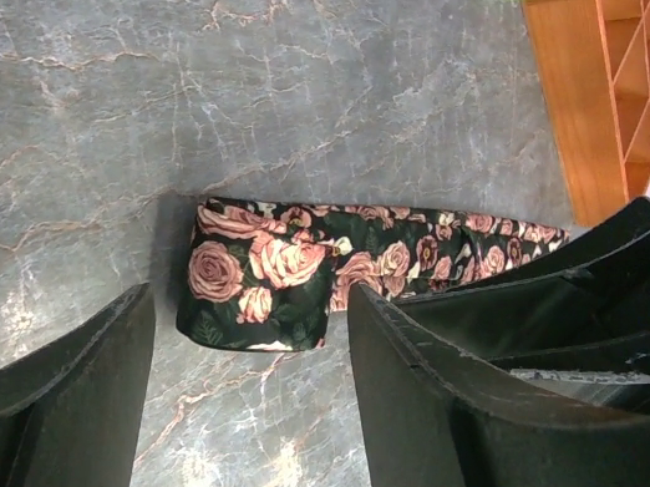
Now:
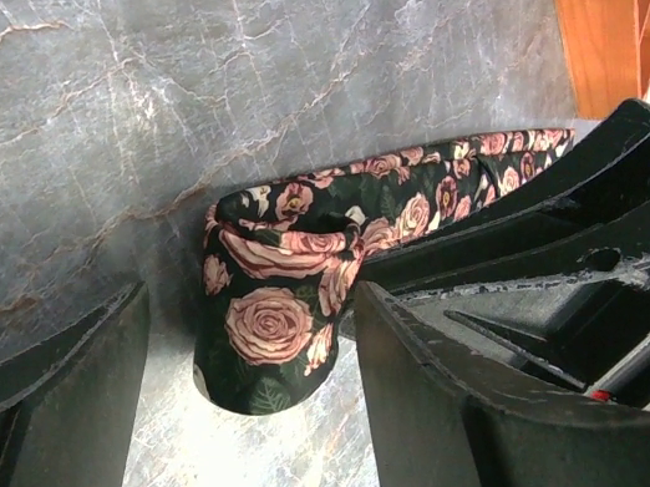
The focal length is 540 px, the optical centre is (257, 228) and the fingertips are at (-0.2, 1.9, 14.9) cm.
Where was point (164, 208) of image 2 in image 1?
[196, 192]
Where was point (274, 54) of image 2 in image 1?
[292, 105]
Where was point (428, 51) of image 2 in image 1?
[421, 132]
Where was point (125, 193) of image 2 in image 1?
[171, 173]
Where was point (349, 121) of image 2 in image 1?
[346, 168]
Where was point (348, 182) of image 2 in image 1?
[340, 216]
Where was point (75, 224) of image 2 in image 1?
[136, 184]
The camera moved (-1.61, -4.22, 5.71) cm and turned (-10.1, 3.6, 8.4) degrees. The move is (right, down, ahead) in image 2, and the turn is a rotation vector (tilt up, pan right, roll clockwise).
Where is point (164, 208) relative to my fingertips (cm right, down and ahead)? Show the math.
Same point in image 1: (196, 192)
Lens distortion: small
Without the rotation = (196, 192) rotated by (10.1, -3.6, -8.4) degrees = (147, 106)
Disparity in y = 106 − 208 = -102 px
Pixels from centre = 106 − 228 = -122 px
Depth = (focal length × move down − pixels from centre × move ahead) / disparity = (540 × (-4.22) − (-122) × 5.71) / (-102) = (-2278.8 − (-696.62)) / (-102) = -1582.18 / (-102) = 15.5 cm
Right of the camera = (x − centre x) × depth / focal length = (164 − 257) × 15.5 / 540 = -2.7 cm
Down from the camera = (y − centre y) × depth / focal length = (208 − 228) × 15.5 / 540 = -0.6 cm
Offset = (right, down, depth) − fingertips = (-2.7, -0.6, 15.5) − (-0.2, 1.9, 14.9) = (-2.5, -2.5, 0.6) cm
Between the fingers? no
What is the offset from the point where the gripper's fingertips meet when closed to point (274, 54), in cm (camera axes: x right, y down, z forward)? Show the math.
Same point in image 1: (292, 105)
Lens distortion: small
Without the rotation = (292, 105) rotated by (10.1, -3.6, -8.4) degrees = (232, -2)
Disparity in y = -2 − 54 = -56 px
Pixels from centre = -2 − 228 = -230 px
Depth = (focal length × move down − pixels from centre × move ahead) / disparity = (540 × (-4.22) − (-230) × 5.71) / (-56) = (-2278.8 − (-1313.3)) / (-56) = -965.5 / (-56) = 17.2 cm
Right of the camera = (x − centre x) × depth / focal length = (274 − 257) × 17.2 / 540 = 0.5 cm
Down from the camera = (y − centre y) × depth / focal length = (54 − 228) × 17.2 / 540 = -5.5 cm
Offset = (right, down, depth) − fingertips = (0.5, -5.5, 17.2) − (-0.2, 1.9, 14.9) = (0.7, -7.4, 2.3) cm
Between the fingers? no
